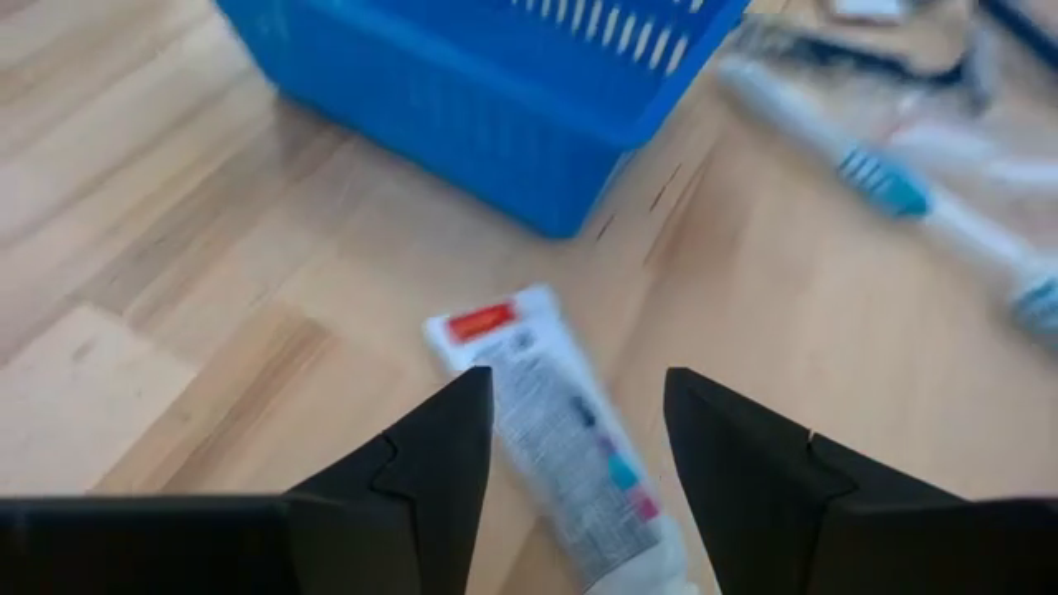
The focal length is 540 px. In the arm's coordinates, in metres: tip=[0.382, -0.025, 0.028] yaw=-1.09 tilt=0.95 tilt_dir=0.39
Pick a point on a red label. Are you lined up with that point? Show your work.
Red label: at (483, 321)
Spot straight below the gripper: (565, 430)
Offset right in the picture ≈ -0.021 m
Offset up in the picture ≈ 0.031 m
Picture right, in the arm's axes = (cos(yaw), sin(yaw)) = (cos(-1.09), sin(-1.09)) = (0.462, -0.887)
Picture up, in the arm's axes = (-sin(yaw), cos(yaw)) = (0.887, 0.462)
Move = offset right · picture right + offset up · picture up = -0.021 · (0.462, -0.887) + 0.031 · (0.887, 0.462) = (0.018, 0.033) m
New position = tip + move = (0.382, -0.025) + (0.018, 0.033) = (0.400, 0.008) m
Length of the move = √(0.018² + 0.033²) = 0.038 m
Lined up (within 0.02 m)? 0.038 ≥ 0.02, so no
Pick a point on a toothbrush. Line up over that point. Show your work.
Toothbrush: at (926, 205)
Spot straight below the gripper: (565, 430)
Offset right in the picture ≈ 0.125 m
Offset up in the picture ≈ 0.082 m
Picture right, in the arm's axes = (cos(yaw), sin(yaw)) = (cos(-1.09), sin(-1.09)) = (0.462, -0.887)
Picture up, in the arm's axes = (-sin(yaw), cos(yaw)) = (0.887, 0.462)
Move = offset right · picture right + offset up · picture up = 0.125 · (0.462, -0.887) + 0.082 · (0.887, 0.462) = (0.130, -0.073) m
New position = tip + move = (0.382, -0.025) + (0.130, -0.073) = (0.512, -0.098) m
Length of the move = √(0.130² + (-0.073)²) = 0.149 m
Already lined up (within 0.02 m)? 0.149 ≥ 0.02, so no
